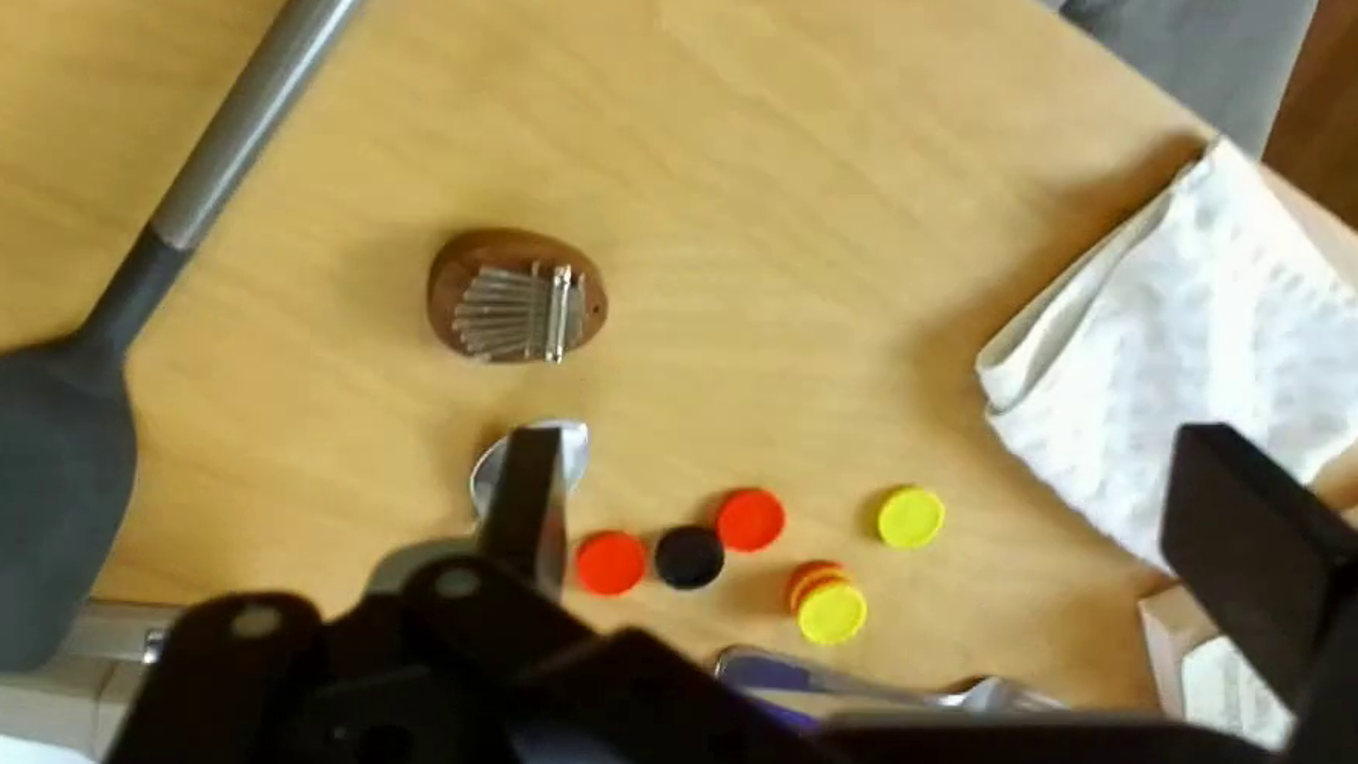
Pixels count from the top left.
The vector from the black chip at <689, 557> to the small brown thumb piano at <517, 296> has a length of 6.1 inches.
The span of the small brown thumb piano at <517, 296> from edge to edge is 2.7 inches.
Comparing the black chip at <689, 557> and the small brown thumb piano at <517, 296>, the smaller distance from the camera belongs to the small brown thumb piano.
